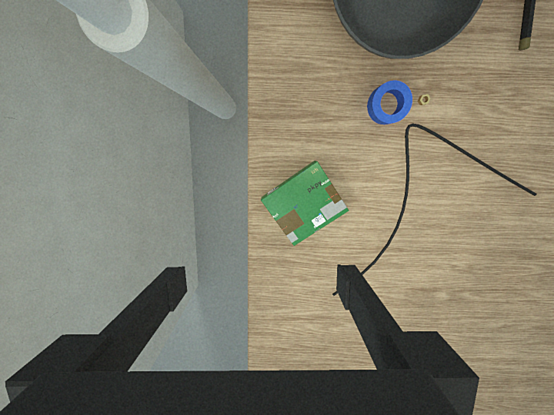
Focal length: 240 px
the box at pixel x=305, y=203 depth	344 mm.
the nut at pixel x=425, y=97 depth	333 mm.
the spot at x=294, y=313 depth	418 mm.
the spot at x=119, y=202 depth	544 mm.
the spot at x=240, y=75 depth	928 mm.
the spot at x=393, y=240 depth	386 mm.
